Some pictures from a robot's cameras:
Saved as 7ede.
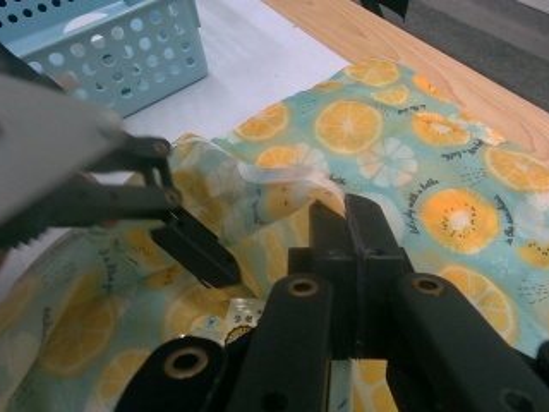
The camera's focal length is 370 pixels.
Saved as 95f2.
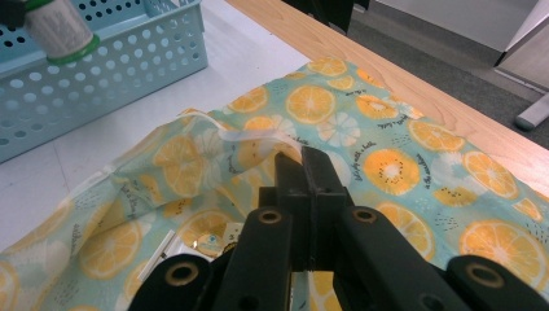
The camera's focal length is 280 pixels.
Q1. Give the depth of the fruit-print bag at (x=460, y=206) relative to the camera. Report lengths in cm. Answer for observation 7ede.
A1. 23.4 centimetres.

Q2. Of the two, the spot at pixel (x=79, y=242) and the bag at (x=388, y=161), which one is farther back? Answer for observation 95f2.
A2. The bag at (x=388, y=161).

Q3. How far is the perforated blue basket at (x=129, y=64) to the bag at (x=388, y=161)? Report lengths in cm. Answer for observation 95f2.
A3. 27.5 centimetres.

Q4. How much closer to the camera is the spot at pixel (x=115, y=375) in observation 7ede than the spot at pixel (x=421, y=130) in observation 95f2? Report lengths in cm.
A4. 5.7 centimetres.

